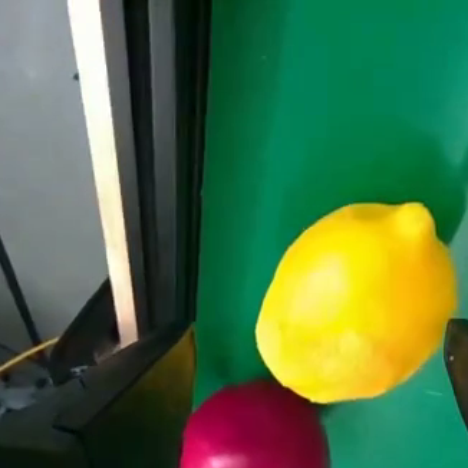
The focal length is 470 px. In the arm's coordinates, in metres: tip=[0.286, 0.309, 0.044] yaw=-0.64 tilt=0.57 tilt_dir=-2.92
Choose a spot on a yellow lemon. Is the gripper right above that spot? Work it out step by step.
Yellow lemon: at (355, 299)
Where the gripper would land: (335, 323)
Error right in the image ≈ 0.003 m
Error up in the image ≈ 0.006 m
Image right, in the arm's axes = (cos(yaw), sin(yaw)) = (cos(-0.64), sin(-0.64)) = (0.802, -0.597)
Image up, in the arm's axes = (-sin(yaw), cos(yaw)) = (0.597, 0.802)
Move = error right × image right + error up × image up = 0.003 × (0.802, -0.597) + 0.006 × (0.597, 0.802) = (0.006, 0.003) m
New position = tip + move = (0.286, 0.309) + (0.006, 0.003) = (0.292, 0.312) m
Distance to move = √(0.006² + 0.003²) = 0.007 m
Lined up (within 0.02 m)? 0.007 < 0.02, so yes
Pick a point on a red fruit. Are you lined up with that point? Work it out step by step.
Red fruit: at (254, 445)
Where the gripper would land: (335, 323)
Error right in the image ≈ -0.027 m
Error up in the image ≈ -0.088 m
Image right, in the arm's axes = (cos(yaw), sin(yaw)) = (cos(-0.64), sin(-0.64)) = (0.802, -0.597)
Image up, in the arm's axes = (-sin(yaw), cos(yaw)) = (0.597, 0.802)
Move = error right × image right + error up × image up = -0.027 × (0.802, -0.597) + (-0.088) × (0.597, 0.802) = (-0.074, -0.054) m
New position = tip + move = (0.286, 0.309) + (-0.074, -0.054) = (0.212, 0.255) m
Distance to move = √((-0.074)² + (-0.054)²) = 0.092 m
Lined up (within 0.02 m)? 0.092 ≥ 0.02, so no
